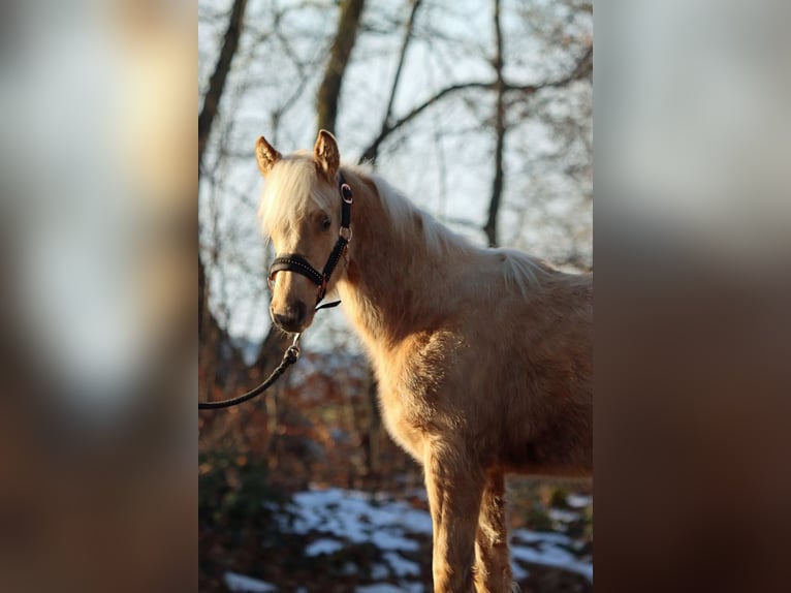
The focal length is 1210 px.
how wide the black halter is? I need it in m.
0.14
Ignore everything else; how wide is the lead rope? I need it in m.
0.02
